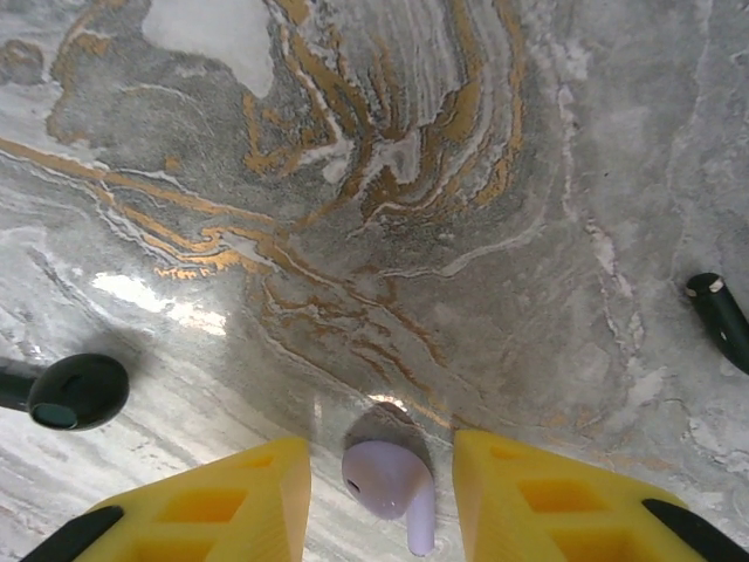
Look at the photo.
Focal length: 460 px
Input: Looking from the camera, should the label 'the black earbud at (x=80, y=392) is on the right of the loose lavender earbud at (x=386, y=478)' be rejected?
Options: no | yes
Output: yes
Input: In image coordinates where x increases rightward, what sign, negative or positive, does the horizontal displacement from the loose lavender earbud at (x=386, y=478) to the black earbud at (x=80, y=392) have?
Options: negative | positive
Output: negative
